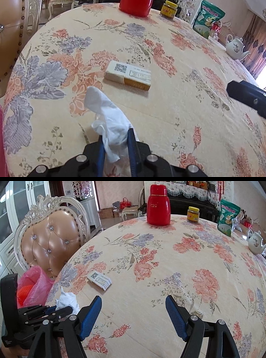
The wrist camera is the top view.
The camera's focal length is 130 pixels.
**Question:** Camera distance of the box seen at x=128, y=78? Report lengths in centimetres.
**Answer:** It's 18.3 cm away.

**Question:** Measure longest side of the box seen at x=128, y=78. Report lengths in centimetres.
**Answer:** Around 6.5 cm long.

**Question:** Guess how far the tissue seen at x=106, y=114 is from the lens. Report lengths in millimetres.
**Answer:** It's about 116 mm away.

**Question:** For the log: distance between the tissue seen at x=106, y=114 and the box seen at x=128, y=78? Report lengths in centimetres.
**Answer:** Close to 8.3 cm.

